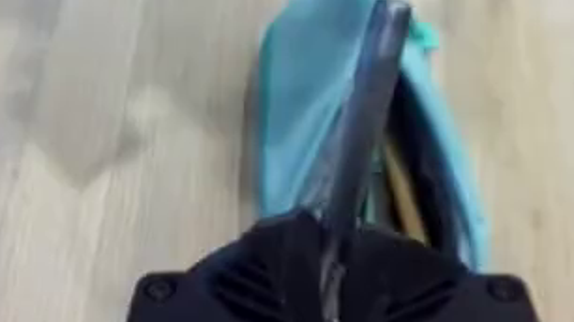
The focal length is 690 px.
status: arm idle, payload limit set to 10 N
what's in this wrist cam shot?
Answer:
A blurry view of a black gripper with a dark, long object in front of it, over an open teal pouch on a light wood surface.
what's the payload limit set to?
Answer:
The payload limit is set to 10 N.
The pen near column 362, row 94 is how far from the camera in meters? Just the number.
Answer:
0.186
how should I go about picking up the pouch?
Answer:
Gently, keeping the opening facing up.
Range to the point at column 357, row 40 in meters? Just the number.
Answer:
0.306
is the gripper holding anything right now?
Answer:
It looks to be holding a long, dark, stick-like object.
